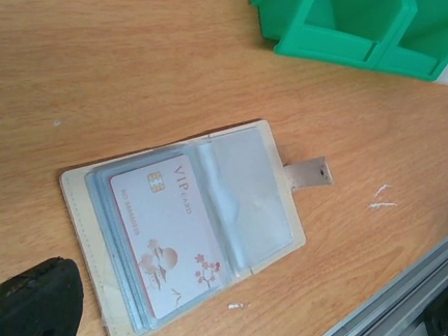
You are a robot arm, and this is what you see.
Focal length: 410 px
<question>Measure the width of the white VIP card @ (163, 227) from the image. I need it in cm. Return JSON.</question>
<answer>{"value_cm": 5.3}</answer>
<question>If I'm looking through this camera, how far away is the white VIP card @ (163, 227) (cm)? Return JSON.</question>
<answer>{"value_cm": 24.2}</answer>
